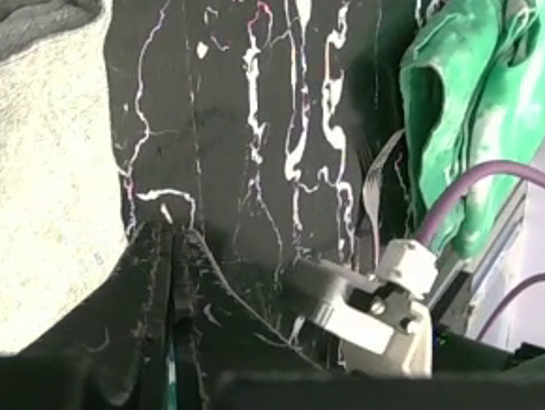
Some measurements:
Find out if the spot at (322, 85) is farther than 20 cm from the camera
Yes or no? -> yes
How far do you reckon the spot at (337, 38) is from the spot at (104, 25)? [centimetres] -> 21.8 cm
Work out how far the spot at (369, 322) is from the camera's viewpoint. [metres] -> 0.309 m
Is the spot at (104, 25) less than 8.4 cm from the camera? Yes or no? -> no
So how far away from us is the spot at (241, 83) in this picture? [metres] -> 0.309 m
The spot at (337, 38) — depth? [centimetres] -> 37.6 cm
